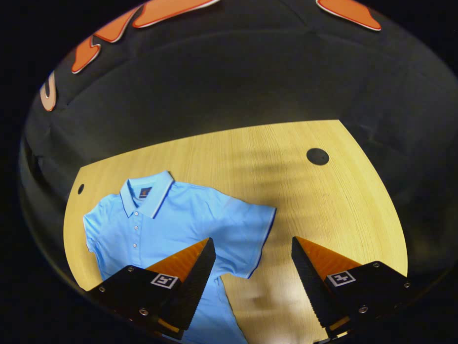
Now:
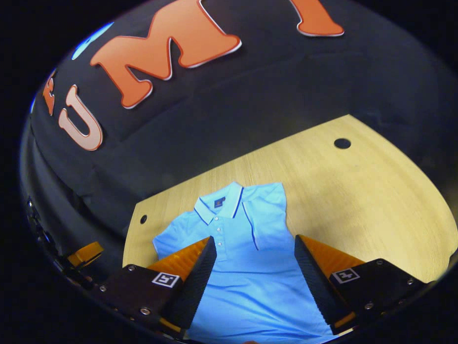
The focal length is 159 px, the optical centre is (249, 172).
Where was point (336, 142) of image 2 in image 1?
[310, 152]
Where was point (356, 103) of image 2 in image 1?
[353, 109]
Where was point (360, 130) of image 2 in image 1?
[345, 144]
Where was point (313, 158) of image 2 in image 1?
[271, 164]
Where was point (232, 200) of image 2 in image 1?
[157, 194]
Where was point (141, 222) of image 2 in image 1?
[78, 192]
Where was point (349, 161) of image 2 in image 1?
[317, 183]
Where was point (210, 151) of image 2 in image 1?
[152, 126]
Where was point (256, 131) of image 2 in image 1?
[212, 111]
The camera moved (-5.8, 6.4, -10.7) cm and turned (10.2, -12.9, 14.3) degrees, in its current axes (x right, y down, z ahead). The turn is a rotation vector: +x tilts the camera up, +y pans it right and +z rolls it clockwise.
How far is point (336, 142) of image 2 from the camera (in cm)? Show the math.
In image 1: (310, 152)
Lens distortion: too large to triangulate
Estimated depth: about 42.9 cm
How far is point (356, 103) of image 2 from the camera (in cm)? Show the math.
In image 1: (353, 109)
Lens distortion: too large to triangulate
Estimated depth: about 40.6 cm
